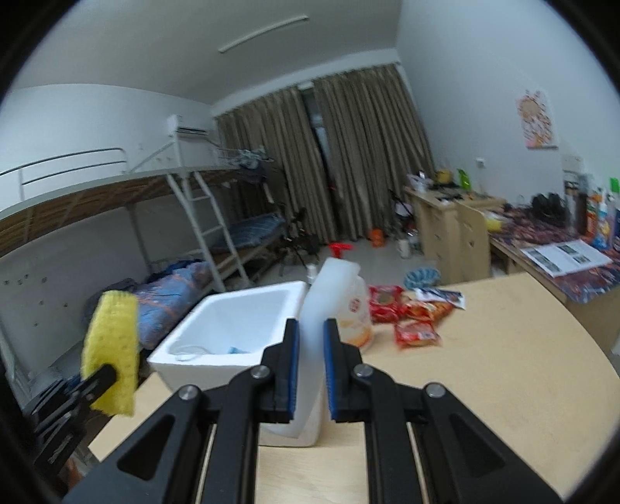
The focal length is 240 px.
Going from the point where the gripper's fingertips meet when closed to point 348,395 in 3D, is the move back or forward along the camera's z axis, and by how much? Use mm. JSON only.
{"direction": "back", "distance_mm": 55}

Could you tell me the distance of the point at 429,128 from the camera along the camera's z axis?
2592 millimetres

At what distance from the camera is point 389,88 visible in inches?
107.97

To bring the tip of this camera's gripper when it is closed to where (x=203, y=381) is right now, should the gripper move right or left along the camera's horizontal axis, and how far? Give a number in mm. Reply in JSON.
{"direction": "left", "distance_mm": 113}

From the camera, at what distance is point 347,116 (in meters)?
3.061

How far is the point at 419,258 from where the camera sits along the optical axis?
98.58 inches

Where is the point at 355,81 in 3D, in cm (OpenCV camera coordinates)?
(71.0, -281.1, 282.1)

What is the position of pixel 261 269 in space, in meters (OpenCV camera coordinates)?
(-0.649, 0.071, 3.168)

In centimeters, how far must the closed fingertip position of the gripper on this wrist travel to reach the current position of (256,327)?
26.0

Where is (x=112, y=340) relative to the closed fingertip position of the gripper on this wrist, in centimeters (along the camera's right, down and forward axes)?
(-16.9, 2.9, 1.3)

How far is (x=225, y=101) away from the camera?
3.415 meters

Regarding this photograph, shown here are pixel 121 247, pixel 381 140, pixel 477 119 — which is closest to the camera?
pixel 477 119

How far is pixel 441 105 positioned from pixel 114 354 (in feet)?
9.870

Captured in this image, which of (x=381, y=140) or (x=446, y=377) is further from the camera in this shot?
(x=381, y=140)

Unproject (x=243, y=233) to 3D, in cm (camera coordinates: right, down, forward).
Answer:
(-96.5, -44.8, 335.5)

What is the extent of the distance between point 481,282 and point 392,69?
3.819 m

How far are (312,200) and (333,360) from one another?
3.769 meters

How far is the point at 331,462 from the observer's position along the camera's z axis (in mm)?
211

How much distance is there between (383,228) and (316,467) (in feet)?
11.633

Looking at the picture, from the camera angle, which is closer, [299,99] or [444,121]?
[444,121]

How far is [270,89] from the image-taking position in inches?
125.33

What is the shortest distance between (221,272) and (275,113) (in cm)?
283.8

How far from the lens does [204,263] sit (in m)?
1.820

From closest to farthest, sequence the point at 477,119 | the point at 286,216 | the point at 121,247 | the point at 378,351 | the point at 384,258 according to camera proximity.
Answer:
the point at 378,351
the point at 477,119
the point at 121,247
the point at 384,258
the point at 286,216

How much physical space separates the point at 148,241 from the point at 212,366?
2788 mm

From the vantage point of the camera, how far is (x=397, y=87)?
269.3cm

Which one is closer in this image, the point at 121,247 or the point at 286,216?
the point at 121,247
